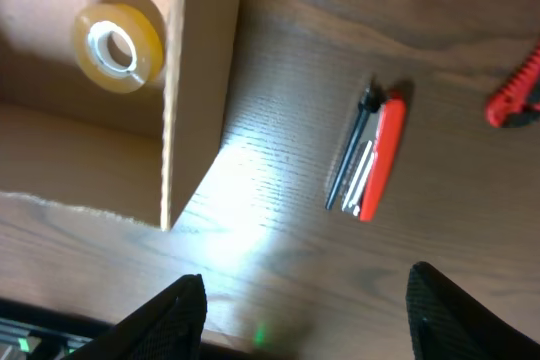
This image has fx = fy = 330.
Operator: In the direction the gripper is pointing, how far off is the box at [88, 149]?
A) 28.9 cm B) 14.6 cm C) 57.0 cm
Robot: B
Operator: Figure out if the end effector must move up or down in its own image frame to point at the tape roll at [105, 19].
A) down B) up
Robot: B
Operator: Does the box at [88, 149] sit on the left-hand side of the gripper in this picture?
A) No B) Yes
Robot: B
